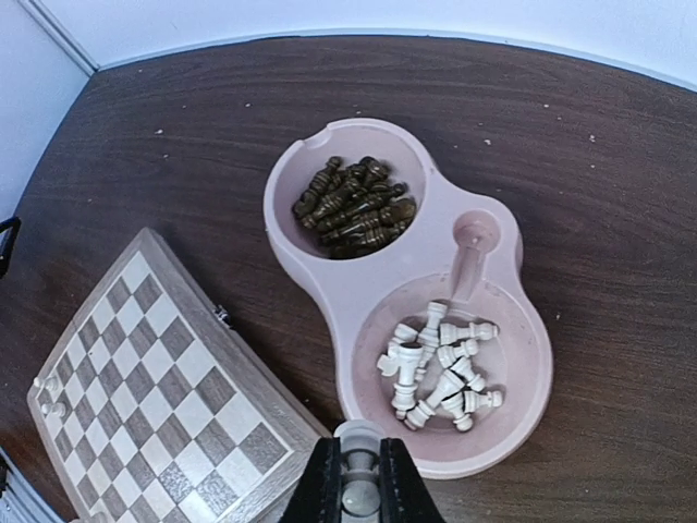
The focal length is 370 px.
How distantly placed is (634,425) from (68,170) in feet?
2.60

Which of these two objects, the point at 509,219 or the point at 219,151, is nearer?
the point at 509,219

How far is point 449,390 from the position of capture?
0.24 metres

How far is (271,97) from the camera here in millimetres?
408

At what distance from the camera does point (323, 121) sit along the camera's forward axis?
37.5 centimetres

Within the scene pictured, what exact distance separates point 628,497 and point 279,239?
349mm

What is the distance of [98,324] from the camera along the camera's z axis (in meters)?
0.32

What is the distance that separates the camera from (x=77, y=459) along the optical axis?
0.27 m

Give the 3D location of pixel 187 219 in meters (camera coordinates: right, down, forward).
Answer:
(-0.178, -0.042, 0.368)

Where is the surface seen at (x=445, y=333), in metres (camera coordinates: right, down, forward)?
(0.064, 0.053, 0.250)

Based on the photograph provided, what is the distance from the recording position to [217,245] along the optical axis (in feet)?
1.14

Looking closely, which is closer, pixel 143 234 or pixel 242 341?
pixel 242 341

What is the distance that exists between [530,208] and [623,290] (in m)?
0.11

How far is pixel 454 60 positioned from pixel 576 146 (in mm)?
170

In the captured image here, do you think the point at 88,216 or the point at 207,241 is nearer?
the point at 207,241

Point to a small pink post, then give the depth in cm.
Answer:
[474, 245], 24.6 cm

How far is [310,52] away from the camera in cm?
42.6

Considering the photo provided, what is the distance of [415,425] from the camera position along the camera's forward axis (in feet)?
0.77
